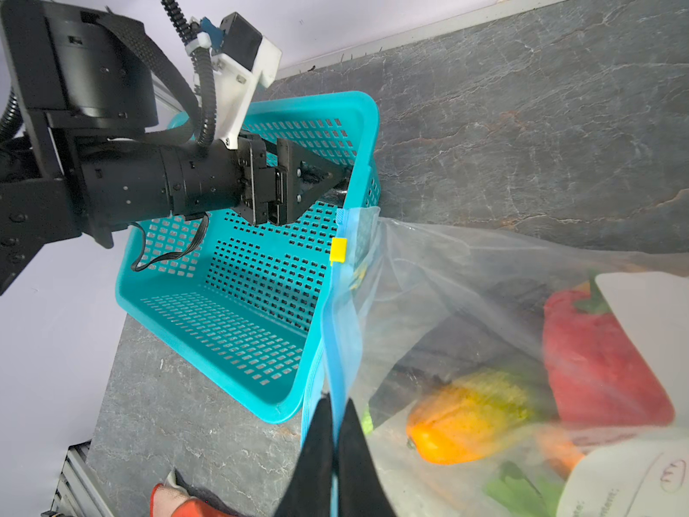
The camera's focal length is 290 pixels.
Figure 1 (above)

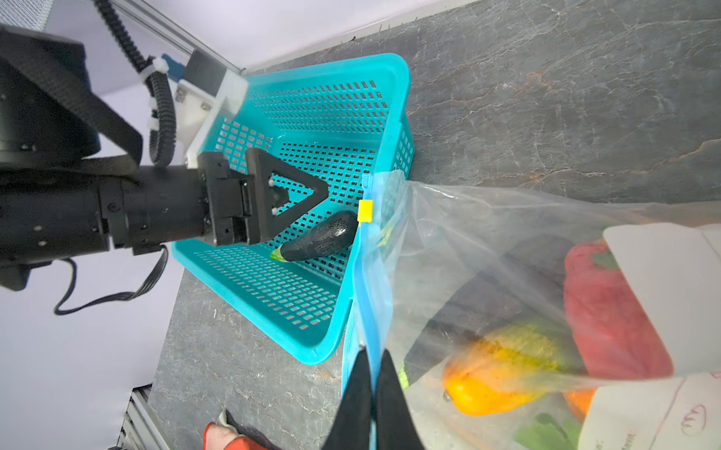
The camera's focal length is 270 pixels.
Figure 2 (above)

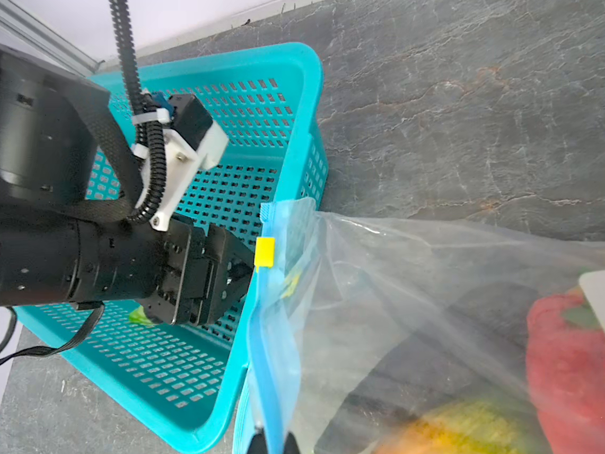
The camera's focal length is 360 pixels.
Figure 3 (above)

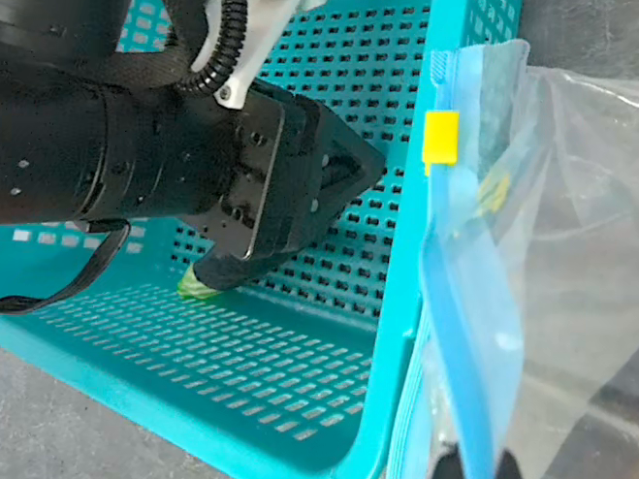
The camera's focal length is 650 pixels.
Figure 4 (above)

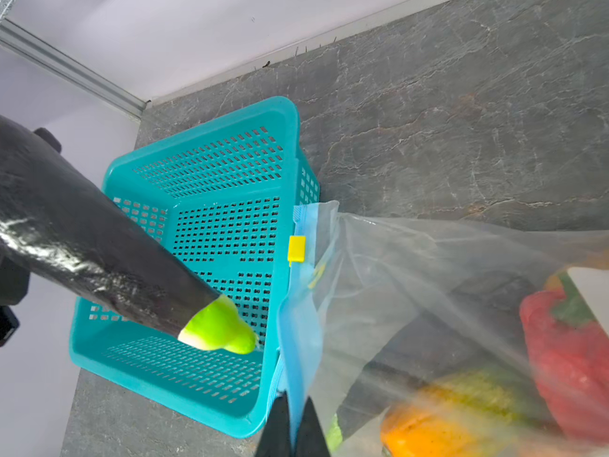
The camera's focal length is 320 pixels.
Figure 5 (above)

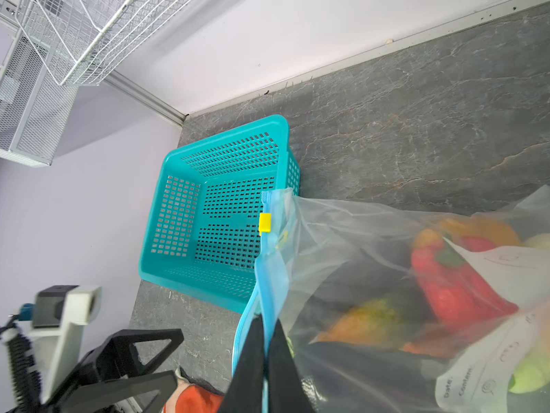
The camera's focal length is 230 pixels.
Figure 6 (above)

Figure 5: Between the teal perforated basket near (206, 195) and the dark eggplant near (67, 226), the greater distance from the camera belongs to the teal perforated basket.
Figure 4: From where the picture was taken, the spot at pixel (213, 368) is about 332 mm away.
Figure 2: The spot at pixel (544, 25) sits 257 mm from the camera.
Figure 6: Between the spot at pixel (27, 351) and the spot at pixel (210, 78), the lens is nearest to the spot at pixel (27, 351).
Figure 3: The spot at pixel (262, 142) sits 347 mm from the camera.
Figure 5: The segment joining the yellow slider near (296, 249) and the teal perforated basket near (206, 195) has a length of 266 mm.
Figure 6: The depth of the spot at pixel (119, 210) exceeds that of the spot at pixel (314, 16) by 283 mm.
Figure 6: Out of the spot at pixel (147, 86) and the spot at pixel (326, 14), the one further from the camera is the spot at pixel (147, 86).
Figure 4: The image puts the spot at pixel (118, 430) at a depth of 538 mm.
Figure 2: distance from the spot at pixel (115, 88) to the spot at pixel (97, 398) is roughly 590 mm
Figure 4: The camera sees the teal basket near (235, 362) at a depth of 340 mm.
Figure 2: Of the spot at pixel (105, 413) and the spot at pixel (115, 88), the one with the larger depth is the spot at pixel (105, 413).
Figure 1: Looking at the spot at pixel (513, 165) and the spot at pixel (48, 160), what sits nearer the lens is the spot at pixel (48, 160).
